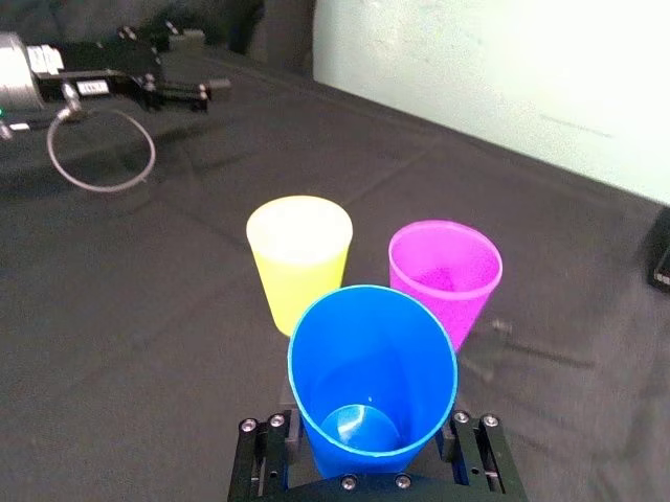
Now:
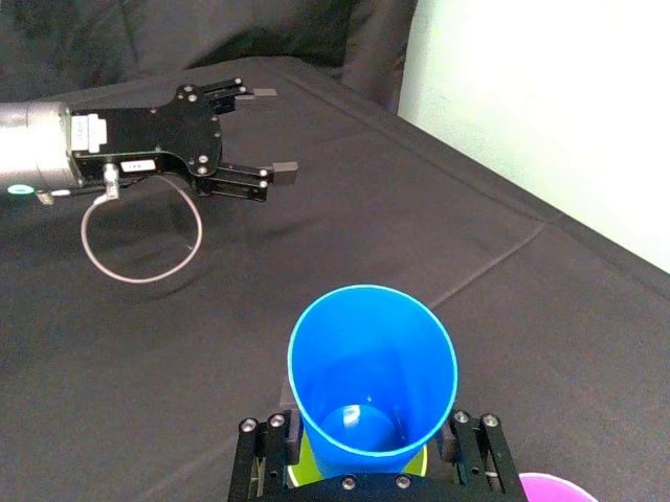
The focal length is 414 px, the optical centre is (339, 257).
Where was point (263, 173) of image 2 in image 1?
[202, 87]
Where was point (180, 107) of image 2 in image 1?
[123, 43]
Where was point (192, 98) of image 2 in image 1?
[132, 36]
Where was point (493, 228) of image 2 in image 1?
[398, 145]
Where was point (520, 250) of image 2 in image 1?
[421, 157]
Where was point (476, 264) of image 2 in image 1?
[387, 168]
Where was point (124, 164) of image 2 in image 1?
[80, 85]
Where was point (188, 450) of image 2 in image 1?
[167, 302]
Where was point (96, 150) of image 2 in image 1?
[55, 72]
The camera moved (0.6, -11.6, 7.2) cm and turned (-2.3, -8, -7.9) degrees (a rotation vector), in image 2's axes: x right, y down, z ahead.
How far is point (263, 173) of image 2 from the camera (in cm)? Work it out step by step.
Same point in image 1: (202, 87)
Lens distortion: small
Without the rotation = (202, 87) rotated by (2.3, 8, 7.9) degrees = (287, 60)
Disparity in y = 60 - 173 = -113 px
Pixels from centre = 60 - 257 = -197 px
Depth = (focal length * move down - pixels from centre * move ahead) / disparity = (414 * (-11.6) - (-197) * 7.2) / (-113) = (-4802.4 - (-1418.4)) / (-113) = -3384 / (-113) = 29.9 cm
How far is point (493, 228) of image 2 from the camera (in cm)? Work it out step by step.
Same point in image 1: (398, 145)
Lens distortion: small
Without the rotation = (398, 145) rotated by (2.3, 8, 7.9) degrees = (476, 137)
Disparity in y = 137 - 228 = -91 px
Pixels from centre = 137 - 257 = -120 px
Depth = (focal length * move down - pixels from centre * move ahead) / disparity = (414 * (-11.6) - (-120) * 7.2) / (-91) = (-4802.4 - (-864)) / (-91) = -3938.4 / (-91) = 43.3 cm
